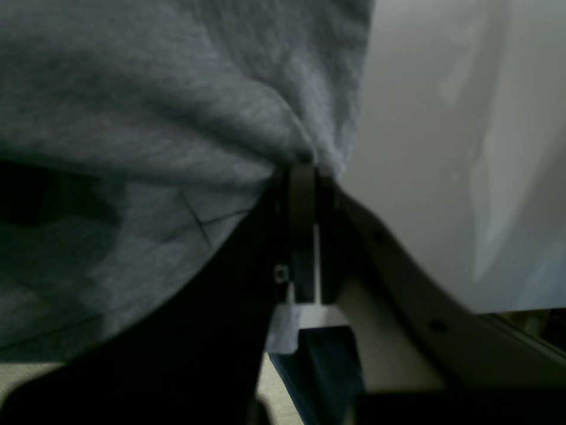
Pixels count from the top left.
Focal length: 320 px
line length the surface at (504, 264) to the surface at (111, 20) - 35.5 cm
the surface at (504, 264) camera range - 30.1 cm
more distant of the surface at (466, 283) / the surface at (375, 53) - the surface at (466, 283)
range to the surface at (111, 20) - 11.7 cm
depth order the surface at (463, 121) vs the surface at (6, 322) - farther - the surface at (463, 121)
